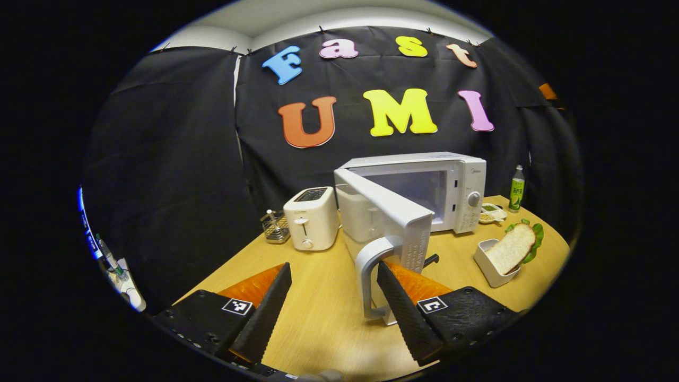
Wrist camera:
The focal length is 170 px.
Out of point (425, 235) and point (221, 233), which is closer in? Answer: point (425, 235)
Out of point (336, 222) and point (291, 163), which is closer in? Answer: point (336, 222)
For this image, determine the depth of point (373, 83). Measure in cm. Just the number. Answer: 71.9
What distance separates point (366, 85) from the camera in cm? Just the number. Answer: 72.8
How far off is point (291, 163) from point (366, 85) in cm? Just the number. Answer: 63.0
